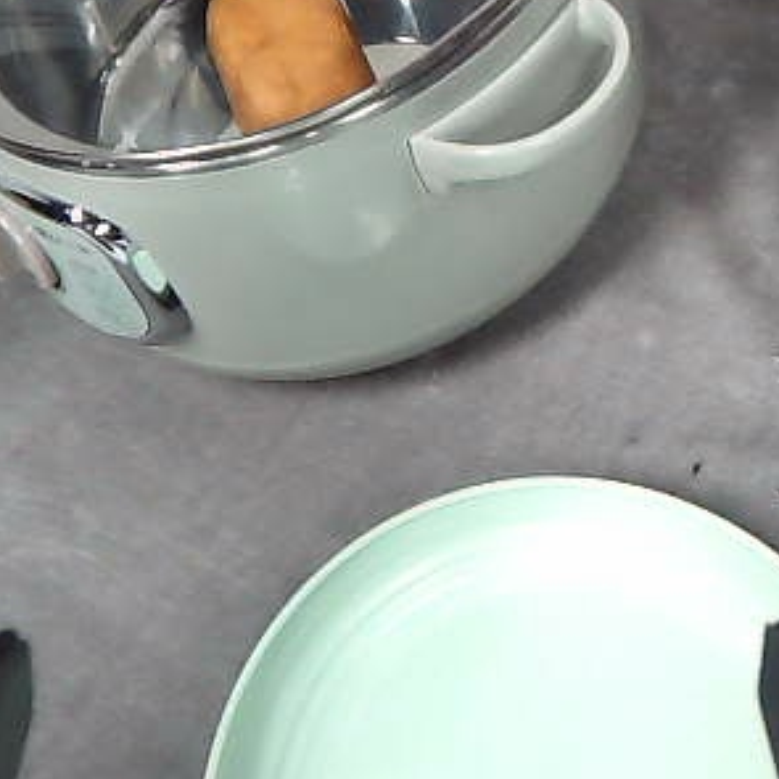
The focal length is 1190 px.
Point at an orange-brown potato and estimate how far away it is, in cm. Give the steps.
Location: (278, 33)
Endpoints: (217, 66), (347, 16)
Size in pixels = √((347 − 217)² + (66 − 16)²) = 139 px
Actual size ≈ 4.9 cm
Depth = focal length × actual size / size in pixels = 1190 × 4.9 / 139 = 41.9 cm
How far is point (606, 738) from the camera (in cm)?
35.4
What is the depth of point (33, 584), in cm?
43.9
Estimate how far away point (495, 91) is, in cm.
34.9
